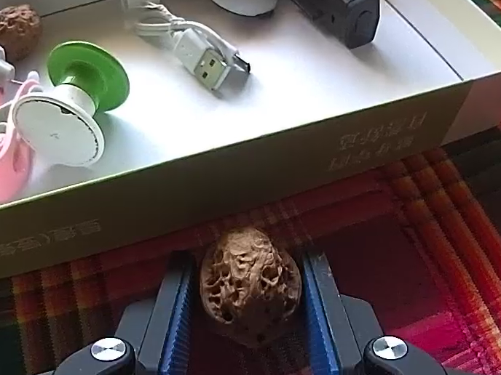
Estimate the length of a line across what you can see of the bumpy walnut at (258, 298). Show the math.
True size ≈ 2.8 cm
Edge pixels: (209, 247), (287, 328)
Apparent size = √((287 − 209)² + (328 − 247)²) = 112 px
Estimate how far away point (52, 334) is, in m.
0.116
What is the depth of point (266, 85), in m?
0.179
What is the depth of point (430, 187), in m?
0.150
